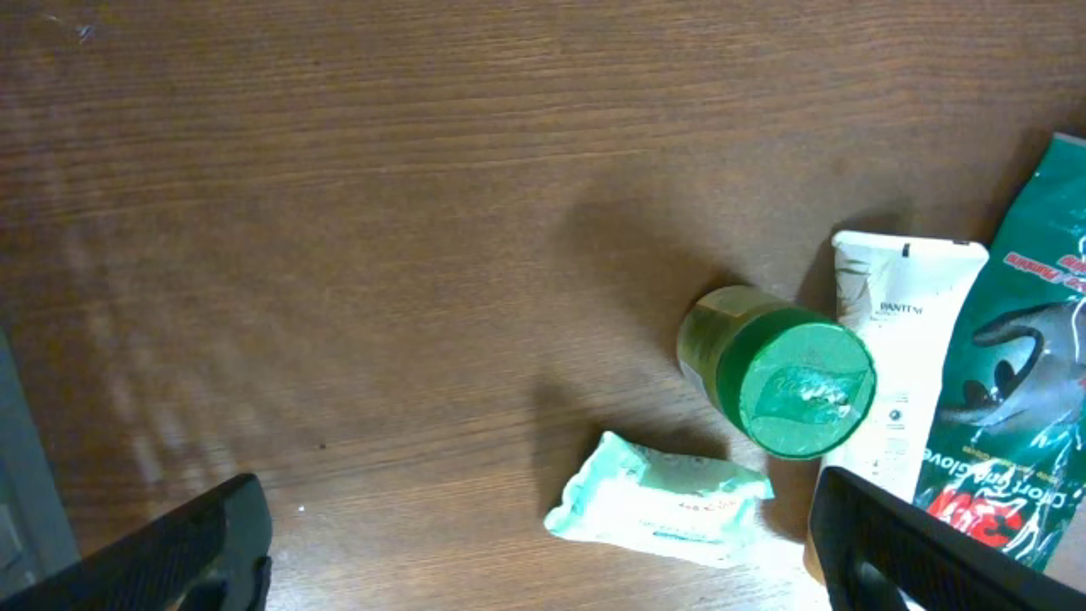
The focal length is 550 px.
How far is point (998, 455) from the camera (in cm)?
34.1
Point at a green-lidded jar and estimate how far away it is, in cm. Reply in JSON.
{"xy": [778, 365], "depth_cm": 23.9}
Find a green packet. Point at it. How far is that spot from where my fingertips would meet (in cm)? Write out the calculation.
Where the fingertips would meet: at (539, 501), depth: about 9.5 cm
Green packet: at (662, 503), depth: about 30.0 cm
Ahead = object depth - fingertip depth = 30.0 - 9.5 = 20.5 cm
Right of the fingertips: about 6.5 cm
Down from the fingertips: about 7.4 cm
Distance = sqrt(ahead^2 + right^2 + down^2) = sqrt(20.5^2 + 6.5^2 + 7.4^2) = 22.7 cm
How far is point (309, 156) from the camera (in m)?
0.280
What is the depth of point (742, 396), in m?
0.240
